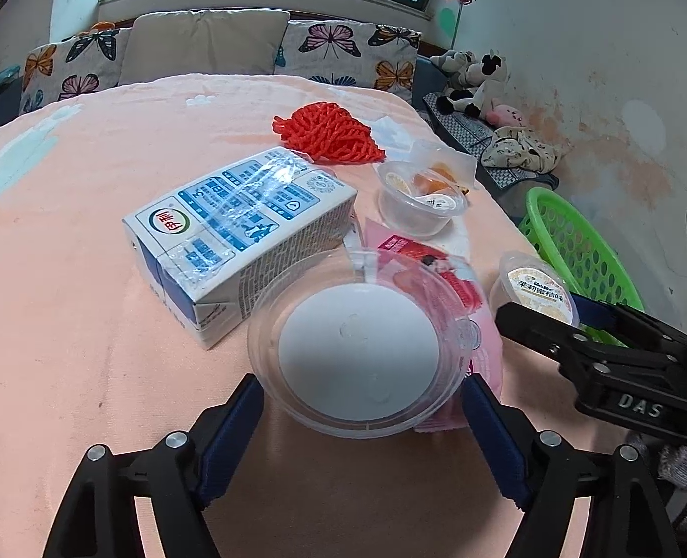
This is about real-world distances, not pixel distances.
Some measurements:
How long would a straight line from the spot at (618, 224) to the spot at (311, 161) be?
100.2 cm

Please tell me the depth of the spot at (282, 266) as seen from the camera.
14.3 cm

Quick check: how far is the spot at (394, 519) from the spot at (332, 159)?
26.0 cm

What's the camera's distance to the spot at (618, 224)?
67.5 cm

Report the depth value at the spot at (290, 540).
8.4 cm

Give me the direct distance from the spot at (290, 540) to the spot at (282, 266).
12.0 cm

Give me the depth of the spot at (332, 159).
25.5 cm

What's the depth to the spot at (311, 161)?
24.6 cm

